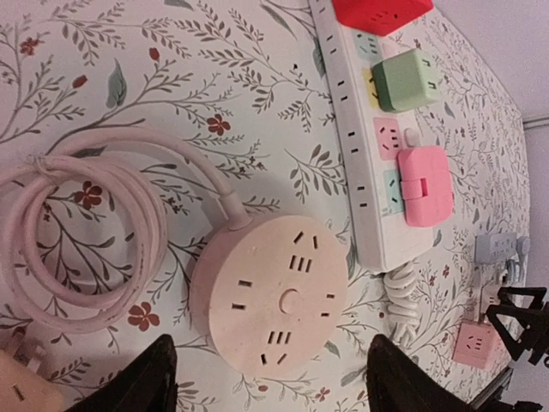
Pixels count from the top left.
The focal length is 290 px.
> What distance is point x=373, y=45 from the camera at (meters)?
0.217 m.
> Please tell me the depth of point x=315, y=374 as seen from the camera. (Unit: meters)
0.208 m.
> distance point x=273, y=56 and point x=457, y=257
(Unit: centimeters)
32.7 cm.
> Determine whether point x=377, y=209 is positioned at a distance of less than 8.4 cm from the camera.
Nope.
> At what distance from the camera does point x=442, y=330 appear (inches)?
12.1 in.
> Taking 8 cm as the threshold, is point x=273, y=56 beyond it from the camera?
Yep.
